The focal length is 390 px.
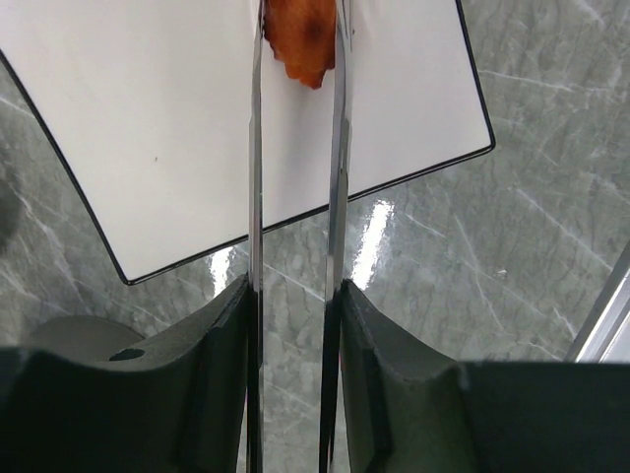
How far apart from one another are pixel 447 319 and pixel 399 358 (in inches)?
8.01

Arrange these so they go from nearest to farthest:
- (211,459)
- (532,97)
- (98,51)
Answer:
(211,459) < (98,51) < (532,97)

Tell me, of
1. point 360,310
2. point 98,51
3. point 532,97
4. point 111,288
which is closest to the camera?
point 360,310

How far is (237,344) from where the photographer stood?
104 millimetres

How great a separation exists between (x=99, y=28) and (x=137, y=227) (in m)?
0.10

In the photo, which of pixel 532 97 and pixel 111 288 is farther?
pixel 111 288

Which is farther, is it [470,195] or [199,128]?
[470,195]

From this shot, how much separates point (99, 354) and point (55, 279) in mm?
58

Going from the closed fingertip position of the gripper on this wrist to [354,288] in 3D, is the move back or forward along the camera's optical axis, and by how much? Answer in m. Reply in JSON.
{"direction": "back", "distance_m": 0.019}

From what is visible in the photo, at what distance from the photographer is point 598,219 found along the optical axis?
0.24 meters

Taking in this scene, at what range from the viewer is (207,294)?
249mm

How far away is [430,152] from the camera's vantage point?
200 millimetres

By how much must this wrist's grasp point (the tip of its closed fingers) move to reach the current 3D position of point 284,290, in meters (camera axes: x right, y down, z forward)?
(-0.013, 0.015, 0.100)

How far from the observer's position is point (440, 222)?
0.24m

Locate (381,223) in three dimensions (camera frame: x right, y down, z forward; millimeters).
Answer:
(42, -10, 237)

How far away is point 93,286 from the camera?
244 millimetres

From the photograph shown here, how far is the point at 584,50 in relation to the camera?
0.21m

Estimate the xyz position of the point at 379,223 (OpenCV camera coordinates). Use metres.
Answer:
(0.040, -0.010, 0.237)

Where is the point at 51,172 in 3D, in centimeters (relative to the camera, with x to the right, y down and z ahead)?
(-15.1, -3.8, 21.9)

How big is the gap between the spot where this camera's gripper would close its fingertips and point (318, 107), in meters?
0.10

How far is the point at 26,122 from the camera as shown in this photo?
21.0 centimetres

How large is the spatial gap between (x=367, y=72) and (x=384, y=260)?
112 mm

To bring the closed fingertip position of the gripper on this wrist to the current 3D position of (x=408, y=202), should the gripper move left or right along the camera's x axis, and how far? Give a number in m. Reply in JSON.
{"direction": "right", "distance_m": 0.063}

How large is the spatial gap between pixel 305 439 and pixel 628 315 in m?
0.25

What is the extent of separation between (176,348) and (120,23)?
177 millimetres

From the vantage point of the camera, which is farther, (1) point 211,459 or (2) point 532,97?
(2) point 532,97

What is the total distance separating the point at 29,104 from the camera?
191 millimetres
